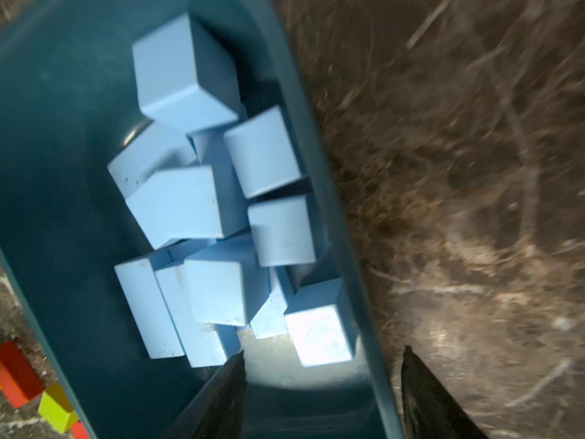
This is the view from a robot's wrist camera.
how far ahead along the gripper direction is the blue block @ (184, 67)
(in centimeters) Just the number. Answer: 4.8
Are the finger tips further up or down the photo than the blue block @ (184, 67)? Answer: down
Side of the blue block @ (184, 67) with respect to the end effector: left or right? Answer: left
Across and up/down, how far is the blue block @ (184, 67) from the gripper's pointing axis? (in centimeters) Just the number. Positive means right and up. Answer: -5.3, 9.6
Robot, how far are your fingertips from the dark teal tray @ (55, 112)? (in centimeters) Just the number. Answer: 16.8
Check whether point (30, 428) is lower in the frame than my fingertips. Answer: yes
